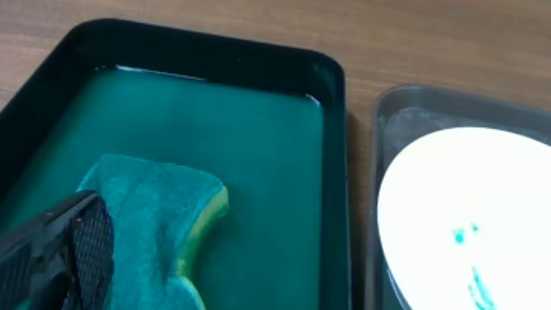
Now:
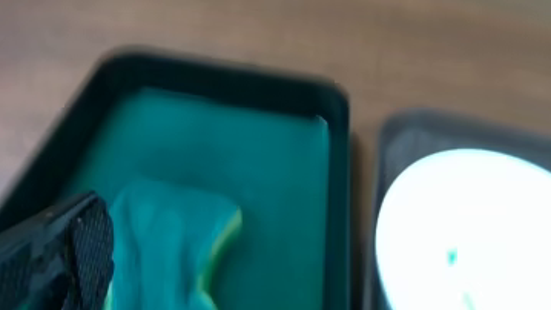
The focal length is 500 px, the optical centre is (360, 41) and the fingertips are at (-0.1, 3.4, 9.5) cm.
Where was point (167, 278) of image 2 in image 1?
[142, 259]
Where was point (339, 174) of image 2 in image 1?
[335, 152]
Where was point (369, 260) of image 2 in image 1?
[369, 240]
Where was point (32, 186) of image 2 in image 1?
out of view
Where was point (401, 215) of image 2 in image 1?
[402, 191]
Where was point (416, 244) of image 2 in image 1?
[420, 221]
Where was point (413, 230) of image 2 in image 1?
[416, 207]
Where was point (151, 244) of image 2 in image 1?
[124, 222]
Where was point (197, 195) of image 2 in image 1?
[176, 173]
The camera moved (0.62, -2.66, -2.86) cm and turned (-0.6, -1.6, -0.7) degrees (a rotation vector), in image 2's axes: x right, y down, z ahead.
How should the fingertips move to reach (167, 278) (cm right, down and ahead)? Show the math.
In image 1: (142, 259)
Lens distortion: small
Without the rotation = (142, 259) rotated by (0.6, 1.6, 0.7) degrees = (157, 248)
Disparity in y = 248 - 278 = -30 px
Pixels from centre = 248 - 41 = 207 px
Depth = (focal length · move down - pixels from centre · move ahead) / disparity = (500 · (-2.66) - 207 · (-2.86)) / (-30) = (-1330 - (-592.02)) / (-30) = -737.98 / (-30) = 24.6 cm
Right of the camera ≈ -9.6 cm
Down from the camera ≈ 11.8 cm
Offset = (right, down, depth) - fingertips = (-9.6, 11.8, 24.6) - (-0.1, 3.4, 9.5) = (-9.5, 8.4, 15.1) cm
If I closed now, would that point be between the fingertips? no
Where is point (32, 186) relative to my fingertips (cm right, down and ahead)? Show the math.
In image 1: out of view, so can't triangulate
Depth by eye ≈ 27.8 cm
Right of the camera ≈ -18.5 cm
Down from the camera ≈ 8.2 cm
Offset = (right, down, depth) - fingertips = (-18.5, 8.2, 27.8) - (-0.1, 3.4, 9.5) = (-18.4, 4.8, 18.3) cm
If I closed now, would that point be between the fingertips? no
